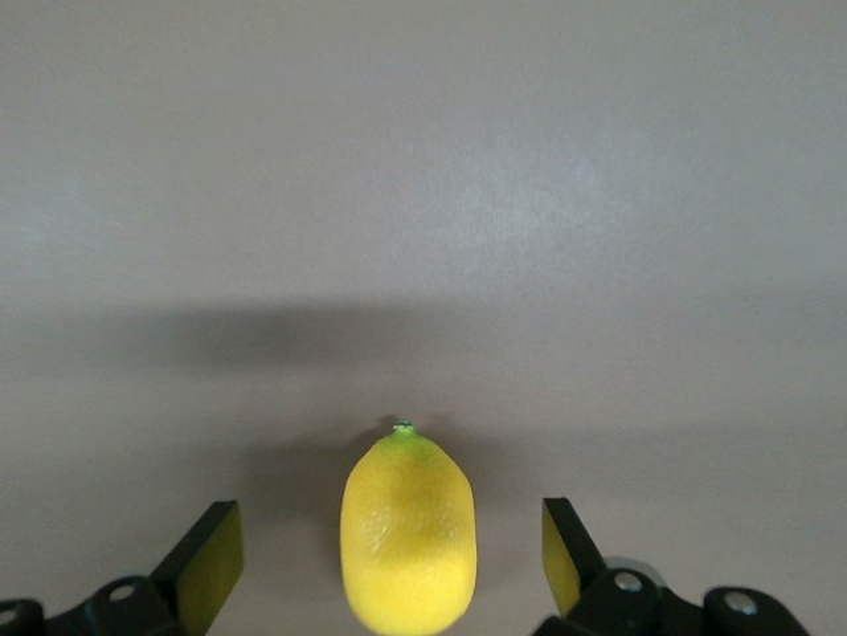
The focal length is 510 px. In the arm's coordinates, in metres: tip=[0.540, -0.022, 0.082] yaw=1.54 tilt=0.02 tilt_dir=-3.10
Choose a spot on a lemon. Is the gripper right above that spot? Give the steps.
Lemon: pixel (406, 506)
Where the gripper would land: (400, 446)
Offset right in the image ≈ 0.003 m
Offset up in the image ≈ -0.018 m
Image right, in the arm's axes = (cos(yaw), sin(yaw)) = (cos(1.54), sin(1.54)) = (0.031, 1.000)
Image up, in the arm's axes = (-sin(yaw), cos(yaw)) = (-1.000, 0.031)
Move = offset right × image right + offset up × image up = 0.003 × (0.031, 1.000) + (-0.018) × (-1.000, 0.031) = (0.018, 0.002) m
New position = tip + move = (0.540, -0.022) + (0.018, 0.002) = (0.558, -0.020) m
Distance to move = √(0.018² + 0.002²) = 0.018 m
Lined up (within 0.02 m)? 0.018 < 0.02, so yes
